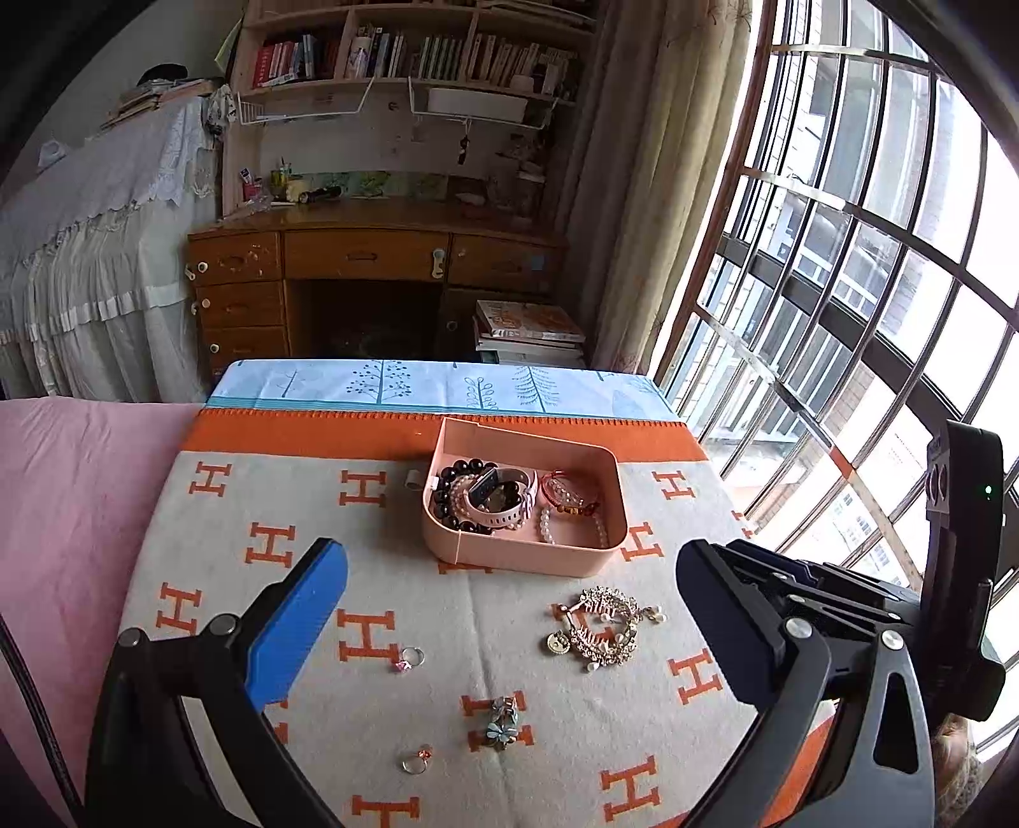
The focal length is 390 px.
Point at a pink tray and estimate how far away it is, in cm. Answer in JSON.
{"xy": [577, 558], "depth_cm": 30.1}
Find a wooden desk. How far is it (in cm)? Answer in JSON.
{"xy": [370, 254], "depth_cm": 95.8}
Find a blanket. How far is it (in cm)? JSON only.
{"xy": [366, 579], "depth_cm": 28.6}
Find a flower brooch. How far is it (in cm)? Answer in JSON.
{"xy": [502, 723], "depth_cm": 21.2}
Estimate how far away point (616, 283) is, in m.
0.772
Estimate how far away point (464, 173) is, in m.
1.267
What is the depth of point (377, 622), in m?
0.261
